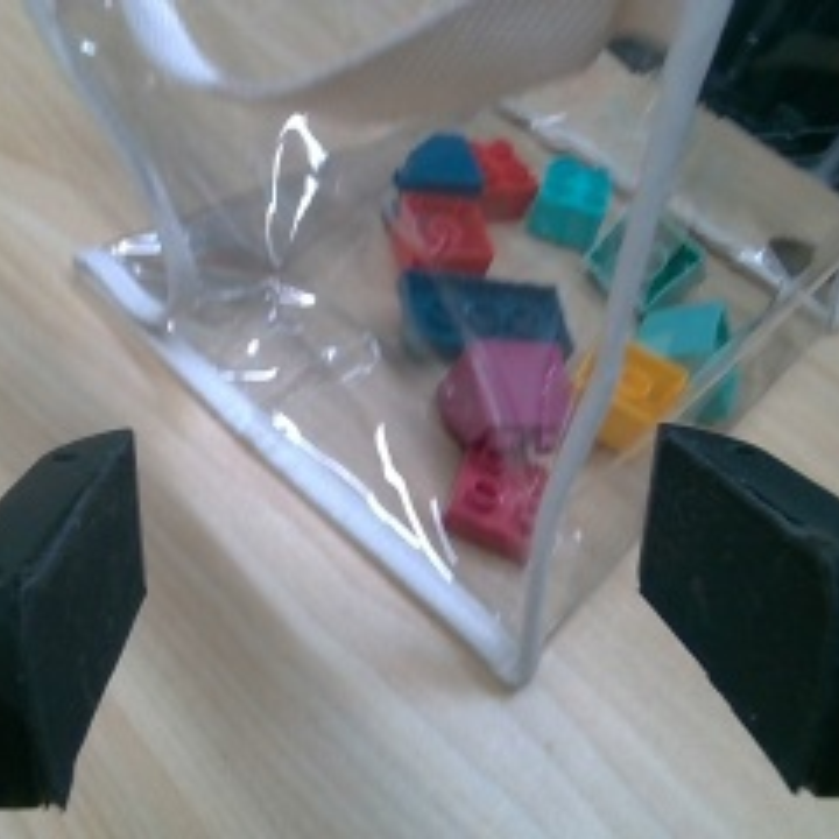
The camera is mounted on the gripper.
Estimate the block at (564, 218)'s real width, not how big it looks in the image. That'd be about 1.1in.
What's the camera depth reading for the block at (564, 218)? Maybe 12.6in.
